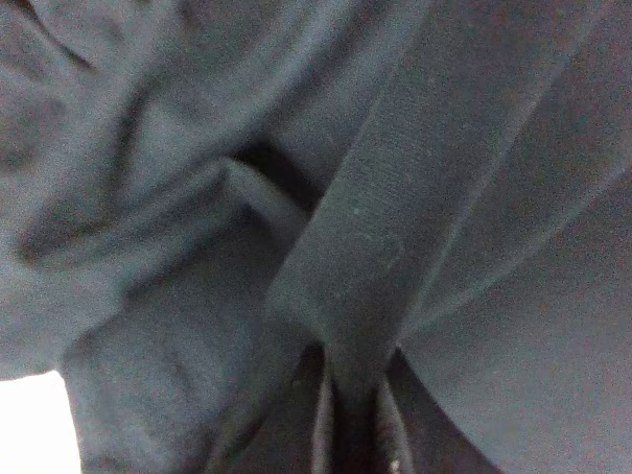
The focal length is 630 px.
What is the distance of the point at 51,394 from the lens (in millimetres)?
200

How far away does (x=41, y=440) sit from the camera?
0.665 feet

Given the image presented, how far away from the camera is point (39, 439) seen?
203 mm

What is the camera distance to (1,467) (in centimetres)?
20.2

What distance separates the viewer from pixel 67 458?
0.670 feet

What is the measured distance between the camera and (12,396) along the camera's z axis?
0.655 feet
